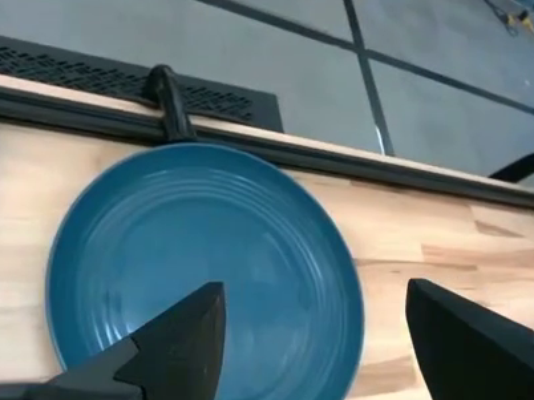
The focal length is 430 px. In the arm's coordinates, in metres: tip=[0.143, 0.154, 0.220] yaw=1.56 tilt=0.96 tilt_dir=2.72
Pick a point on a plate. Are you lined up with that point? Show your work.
Plate: pixel (190, 215)
Where the gripper would land if lowered vertically: (122, 398)
Offset right in the picture ≈ 0.032 m
Offset up in the picture ≈ 0.147 m
Picture right, in the arm's axes = (cos(yaw), sin(yaw)) = (cos(1.56), sin(1.56)) = (0.011, 1.000)
Picture up, in the arm's axes = (-sin(yaw), cos(yaw)) = (-1.000, 0.011)
Move = offset right * picture right + offset up * picture up = 0.032 * (0.011, 1.000) + 0.147 * (-1.000, 0.011) = (-0.147, 0.034) m
Goal = tip + move = (0.143, 0.154) + (-0.147, 0.034) = (-0.004, 0.188) m
Distance to move = sqrt((-0.147)^2 + 0.034^2) = 0.151 m
Lined up (within 0.02 m)? 0.151 >= 0.02, so no
